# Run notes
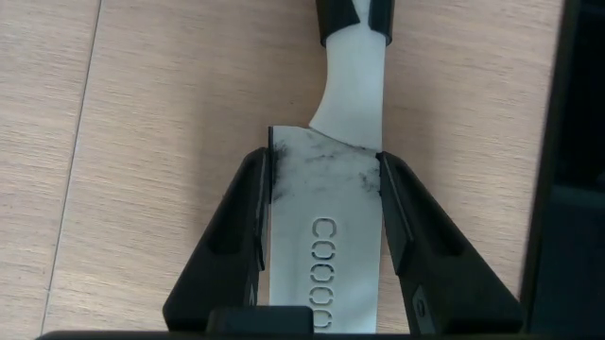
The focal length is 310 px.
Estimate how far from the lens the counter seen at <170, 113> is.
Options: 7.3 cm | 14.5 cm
14.5 cm
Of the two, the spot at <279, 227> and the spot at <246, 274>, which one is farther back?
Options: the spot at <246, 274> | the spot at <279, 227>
the spot at <279, 227>
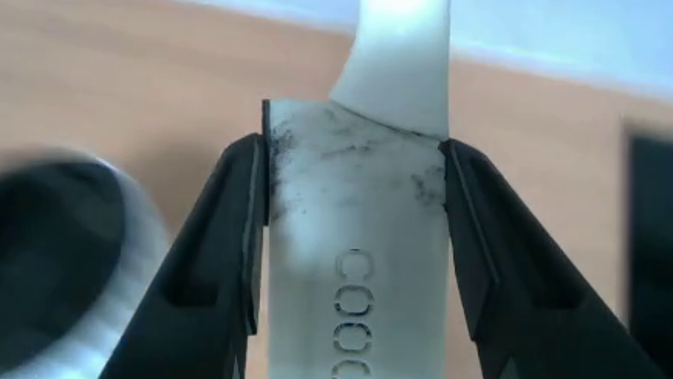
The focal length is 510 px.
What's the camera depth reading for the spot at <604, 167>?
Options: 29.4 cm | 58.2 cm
58.2 cm
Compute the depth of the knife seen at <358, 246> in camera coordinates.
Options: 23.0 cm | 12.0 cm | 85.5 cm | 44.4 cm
12.0 cm
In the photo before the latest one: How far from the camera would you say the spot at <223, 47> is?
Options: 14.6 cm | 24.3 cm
14.6 cm
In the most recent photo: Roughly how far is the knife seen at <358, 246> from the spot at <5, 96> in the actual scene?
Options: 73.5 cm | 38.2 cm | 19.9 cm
73.5 cm
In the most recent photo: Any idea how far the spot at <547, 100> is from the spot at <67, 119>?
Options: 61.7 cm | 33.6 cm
61.7 cm
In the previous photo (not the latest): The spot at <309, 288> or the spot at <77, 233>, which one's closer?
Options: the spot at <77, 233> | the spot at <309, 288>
the spot at <309, 288>
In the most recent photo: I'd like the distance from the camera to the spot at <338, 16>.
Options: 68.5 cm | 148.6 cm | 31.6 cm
68.5 cm
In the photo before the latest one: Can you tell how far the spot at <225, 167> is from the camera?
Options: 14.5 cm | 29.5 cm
14.5 cm
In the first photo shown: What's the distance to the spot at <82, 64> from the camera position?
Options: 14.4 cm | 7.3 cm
14.4 cm
